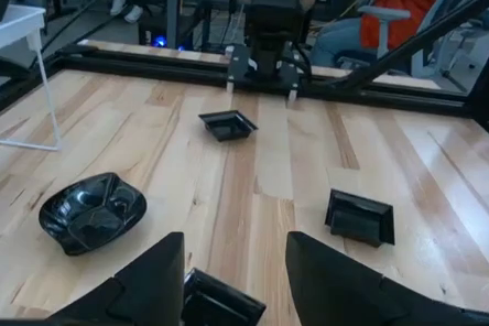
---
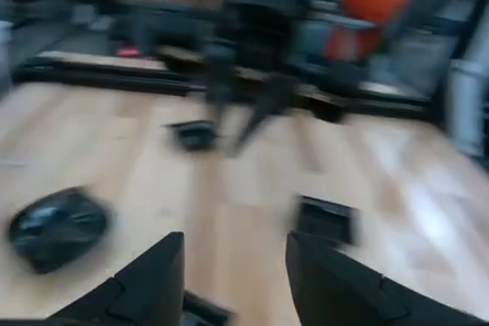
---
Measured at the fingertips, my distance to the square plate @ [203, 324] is 16.4cm.
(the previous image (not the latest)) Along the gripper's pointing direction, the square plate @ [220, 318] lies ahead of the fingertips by 10.7cm.
